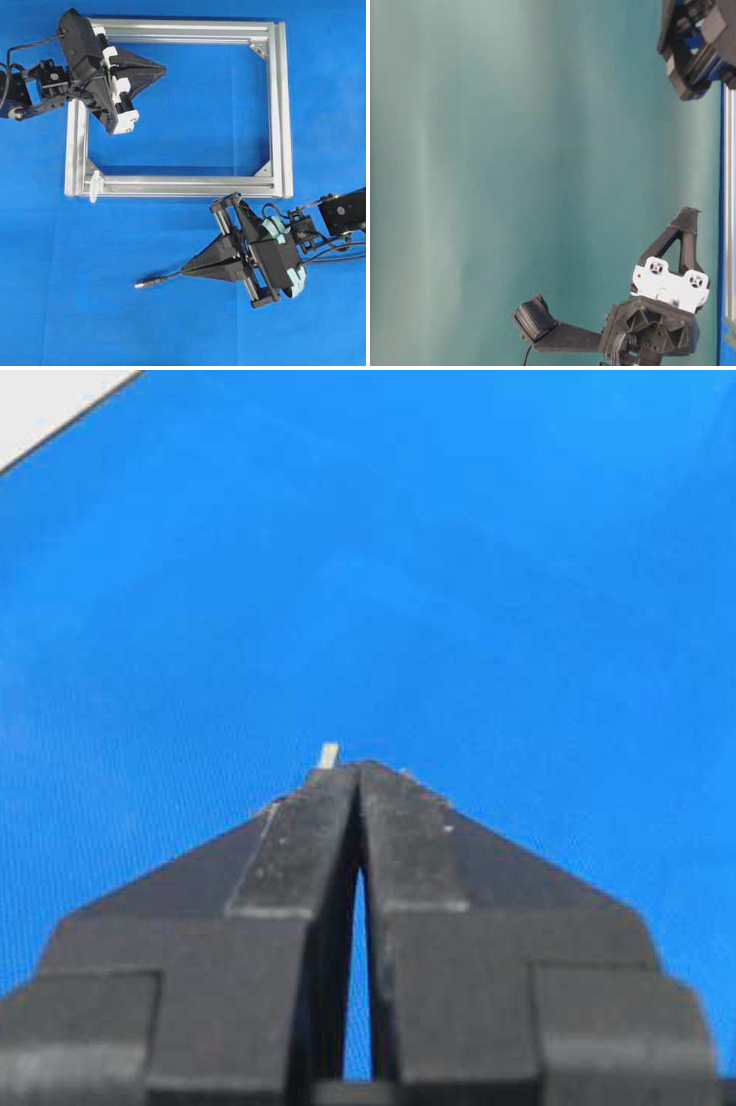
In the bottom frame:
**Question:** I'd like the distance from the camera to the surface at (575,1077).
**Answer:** Close to 7.6 centimeters.

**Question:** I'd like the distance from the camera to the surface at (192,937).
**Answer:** Close to 8.8 centimeters.

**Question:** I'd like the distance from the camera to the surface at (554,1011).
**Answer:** Close to 7.8 centimeters.

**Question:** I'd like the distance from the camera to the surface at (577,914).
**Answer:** Close to 9.2 centimeters.

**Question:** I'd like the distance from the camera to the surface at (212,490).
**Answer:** Close to 34.5 centimeters.

